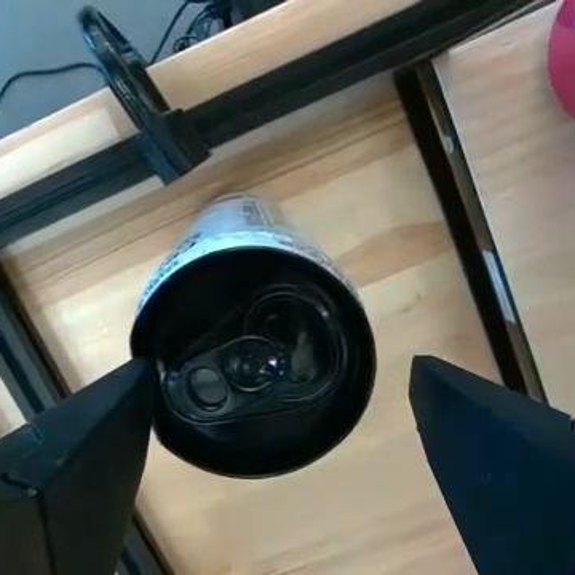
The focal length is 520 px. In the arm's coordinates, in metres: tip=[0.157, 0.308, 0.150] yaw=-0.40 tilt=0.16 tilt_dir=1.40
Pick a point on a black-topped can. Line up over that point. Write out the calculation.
Black-topped can: at (253, 328)
Where the gripper would land: (287, 380)
Gap right in the picture: about -0.007 m
Gap up in the picture: about 0.011 m
Picture right, in the arm's axes = (cos(yaw), sin(yaw)) = (cos(-0.40), sin(-0.40)) = (0.921, -0.389)
Picture up, in the arm's axes = (-sin(yaw), cos(yaw)) = (0.389, 0.921)
Move = gap right * picture right + gap up * picture up = -0.007 * (0.921, -0.389) + 0.011 * (0.389, 0.921) = (-0.002, 0.013) m
Target = tip + move = (0.157, 0.308) + (-0.002, 0.013) = (0.155, 0.321) m
Distance to move = sqrt((-0.002)^2 + 0.013^2) = 0.013 m
Lined up already (within 0.02 m)? 0.013 < 0.02, so yes
